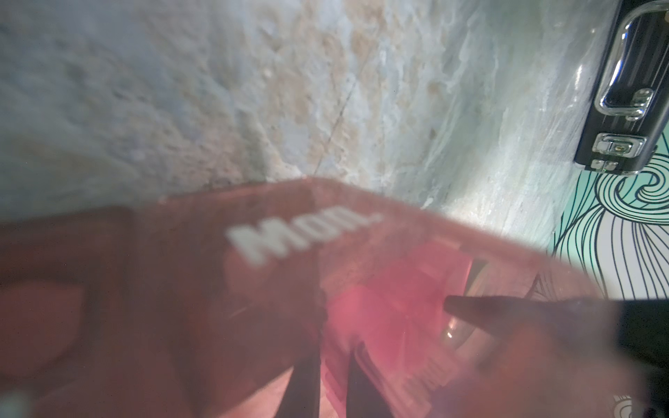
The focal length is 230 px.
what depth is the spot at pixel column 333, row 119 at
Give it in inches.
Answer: Roughly 2.9 in.
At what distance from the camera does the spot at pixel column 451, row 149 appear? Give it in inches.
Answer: It's roughly 4.8 in from the lens.
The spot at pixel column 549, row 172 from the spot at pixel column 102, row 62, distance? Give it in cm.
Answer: Roughly 36.9 cm.
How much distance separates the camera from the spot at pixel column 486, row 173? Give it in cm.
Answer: The camera is 15.9 cm from the spot at pixel column 486, row 173.
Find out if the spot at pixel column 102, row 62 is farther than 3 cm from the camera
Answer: yep
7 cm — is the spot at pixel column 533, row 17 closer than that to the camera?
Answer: nope
